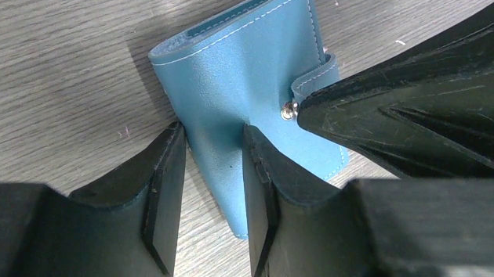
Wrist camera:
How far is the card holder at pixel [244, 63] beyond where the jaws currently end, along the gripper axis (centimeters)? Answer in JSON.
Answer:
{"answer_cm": 1.3}
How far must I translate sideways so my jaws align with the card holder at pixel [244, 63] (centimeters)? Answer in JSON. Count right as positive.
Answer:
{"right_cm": 1.4}
